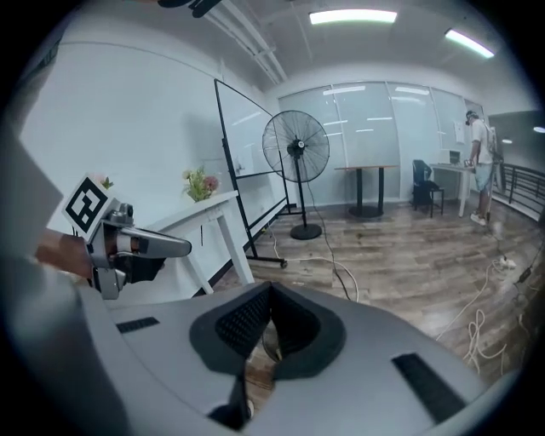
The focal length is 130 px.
The spot at pixel 371,192 sits deeper in the scene than the spot at pixel 255,117, by 0.92 metres.
The spot at pixel 370,158 sits deeper in the scene than the spot at pixel 337,240, by 0.63 metres.
From where the picture was taken, the spot at pixel 317,210 is about 2.38 metres away.
The camera sees the spot at pixel 373,117 at a depth of 1.63 metres.
The spot at pixel 387,154 sits 1.80 metres from the camera.
The distance of the spot at pixel 255,117 from the spot at pixel 387,154 is about 2.39 metres.
The straight-line distance between the spot at pixel 370,158 and the spot at pixel 371,192 is 0.67 metres.
